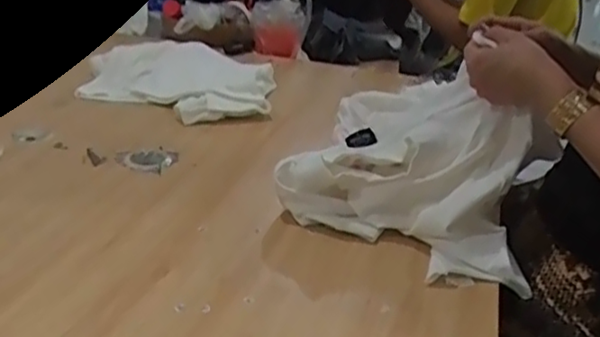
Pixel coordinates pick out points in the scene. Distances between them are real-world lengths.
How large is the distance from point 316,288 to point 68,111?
1.940 feet

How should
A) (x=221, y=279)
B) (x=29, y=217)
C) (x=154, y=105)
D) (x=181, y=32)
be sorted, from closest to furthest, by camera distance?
(x=221, y=279) < (x=29, y=217) < (x=154, y=105) < (x=181, y=32)

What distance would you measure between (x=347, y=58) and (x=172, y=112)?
2.037 ft

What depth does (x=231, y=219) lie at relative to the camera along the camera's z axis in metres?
0.780

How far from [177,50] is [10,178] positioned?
549 mm

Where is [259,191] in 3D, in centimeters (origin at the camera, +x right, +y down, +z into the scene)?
(-5.3, 3.1, 83.7)

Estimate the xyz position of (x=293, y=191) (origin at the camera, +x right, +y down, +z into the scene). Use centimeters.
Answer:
(-0.8, 2.8, 76.1)

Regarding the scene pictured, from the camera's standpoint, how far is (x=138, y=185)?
2.722ft

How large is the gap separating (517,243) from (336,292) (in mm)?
285

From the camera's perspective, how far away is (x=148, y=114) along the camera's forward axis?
104.6 cm

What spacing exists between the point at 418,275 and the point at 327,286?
0.103 meters

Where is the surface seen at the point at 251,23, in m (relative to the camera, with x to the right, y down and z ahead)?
(-0.114, -0.342, 1.487)

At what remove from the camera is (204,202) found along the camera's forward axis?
81.0 cm

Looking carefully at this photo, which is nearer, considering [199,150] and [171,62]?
[199,150]

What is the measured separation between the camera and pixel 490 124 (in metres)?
0.727

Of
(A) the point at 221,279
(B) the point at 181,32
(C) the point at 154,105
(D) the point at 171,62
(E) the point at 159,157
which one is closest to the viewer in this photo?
(A) the point at 221,279

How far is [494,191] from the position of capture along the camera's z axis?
0.688 meters

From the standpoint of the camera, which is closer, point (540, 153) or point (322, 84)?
point (540, 153)

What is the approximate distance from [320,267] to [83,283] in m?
0.248

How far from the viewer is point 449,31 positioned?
4.767 ft

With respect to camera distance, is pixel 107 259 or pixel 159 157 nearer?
pixel 107 259

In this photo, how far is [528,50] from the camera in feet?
2.198

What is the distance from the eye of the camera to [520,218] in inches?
32.67
